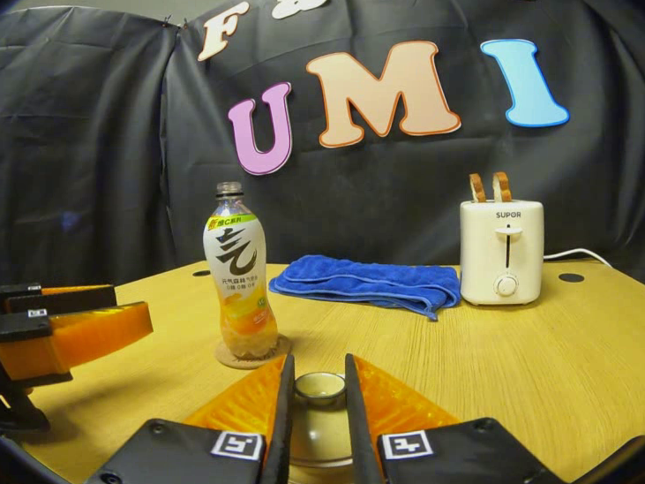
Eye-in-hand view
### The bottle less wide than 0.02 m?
Nope

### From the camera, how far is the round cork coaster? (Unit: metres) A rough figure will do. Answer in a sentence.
Along the camera's viewing axis, the round cork coaster is 0.28 m out.

